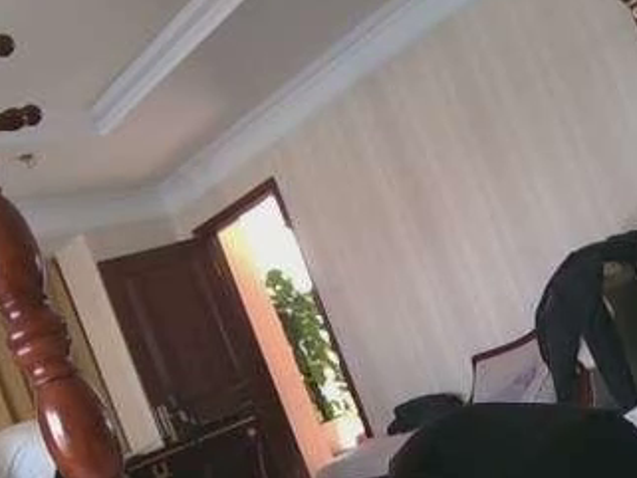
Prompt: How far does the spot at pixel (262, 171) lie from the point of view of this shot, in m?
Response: 5.086 m

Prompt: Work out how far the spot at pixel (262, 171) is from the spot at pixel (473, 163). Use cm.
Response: 156.7 cm

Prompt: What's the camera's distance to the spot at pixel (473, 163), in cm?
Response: 401.5 cm

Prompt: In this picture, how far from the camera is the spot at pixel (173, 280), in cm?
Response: 535.2 cm

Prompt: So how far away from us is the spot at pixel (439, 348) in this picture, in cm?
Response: 431.2 cm

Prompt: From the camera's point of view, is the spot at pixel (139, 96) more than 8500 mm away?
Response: nope

